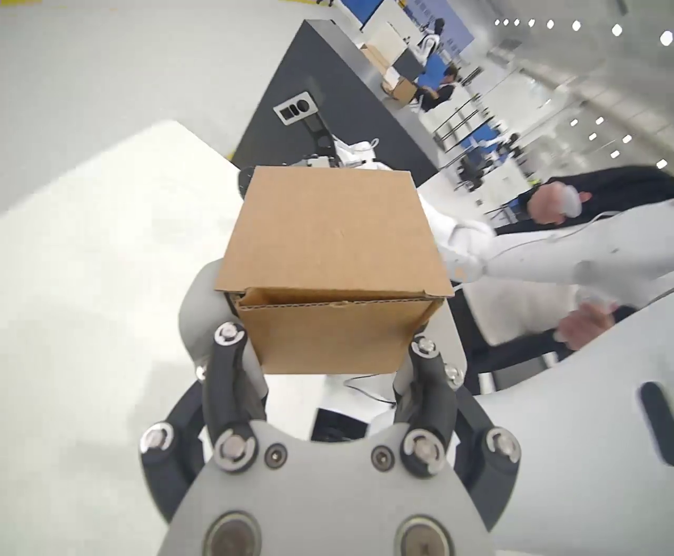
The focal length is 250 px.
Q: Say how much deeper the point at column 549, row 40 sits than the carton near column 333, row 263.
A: Something like 4393 mm.
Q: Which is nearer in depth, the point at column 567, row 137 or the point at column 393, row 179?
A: Pretty sure it's the point at column 393, row 179.
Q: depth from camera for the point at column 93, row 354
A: 332 mm.
